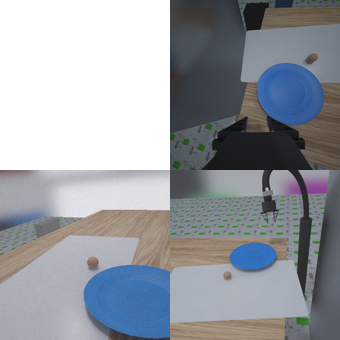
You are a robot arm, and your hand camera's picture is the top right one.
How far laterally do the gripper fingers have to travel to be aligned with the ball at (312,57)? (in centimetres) From here, 25.8 cm right.
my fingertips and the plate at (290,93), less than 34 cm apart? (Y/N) Y
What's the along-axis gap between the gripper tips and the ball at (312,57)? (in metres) 0.184 m ahead.
